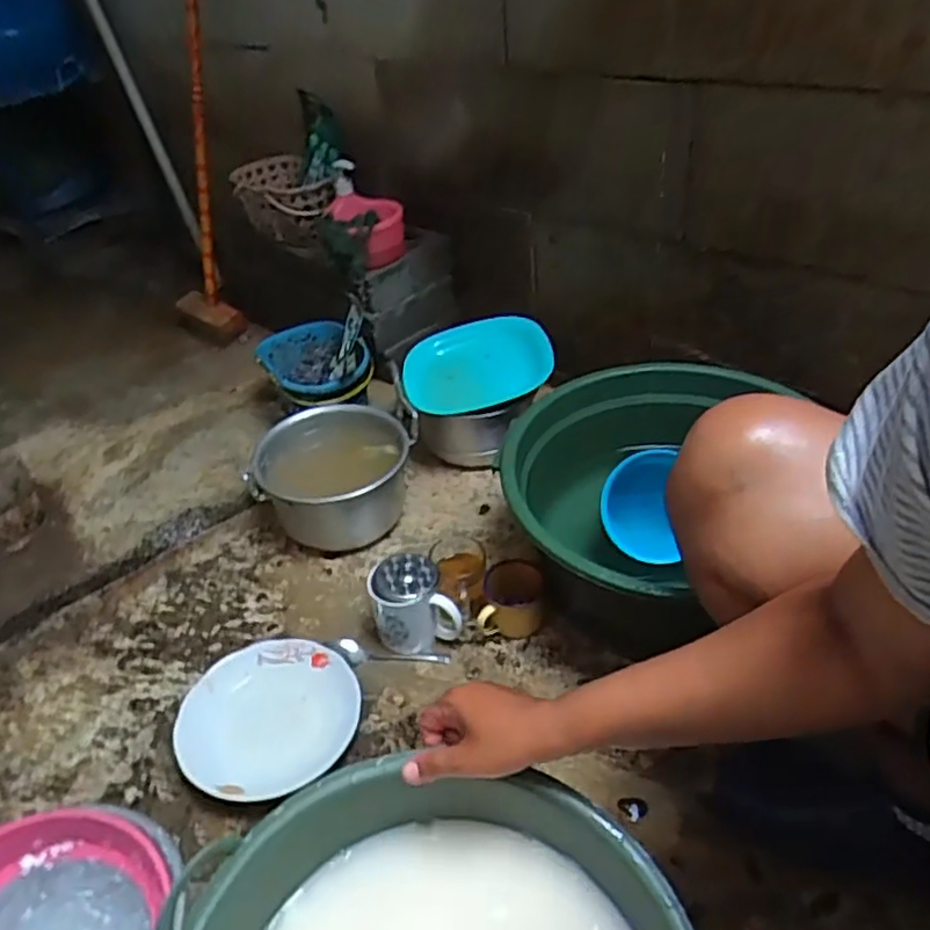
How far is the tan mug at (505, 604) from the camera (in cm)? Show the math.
Edge pixels: (511, 559), (510, 639)
Real size: about 10.0 cm
Size in the image = sqrt((511 - 510)^2 + (639 - 559)^2) = 80 px
Focal length: about 730 px
Distance = focal length * real size / size in the image = 730 * 10.0 / 80 = 91.2 cm
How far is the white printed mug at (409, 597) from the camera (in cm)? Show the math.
Edge pixels: (413, 551), (413, 655)
Real size: about 12.7 cm
Size in the image = 655 - 551 = 104 px
Distance = focal length * real size / size in the image = 730 * 12.7 / 104 = 89.1 cm
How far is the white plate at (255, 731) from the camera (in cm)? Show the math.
Edge pixels: (174, 721), (359, 720)
Real size: about 20.5 cm
Size in the image = sqrt((359 - 174)^2 + (721 - 720)^2) = 185 px
Distance = focal length * real size / size in the image = 730 * 20.5 / 185 = 80.9 cm
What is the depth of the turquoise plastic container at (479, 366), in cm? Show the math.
Edge pixels: (402, 387), (551, 343)
Real size: about 24.8 cm
Size in the image = sqrt((551 - 402)^2 + (387 - 343)^2) = 155 px
Distance = focal length * real size / size in the image = 730 * 24.8 / 155 = 116.8 cm
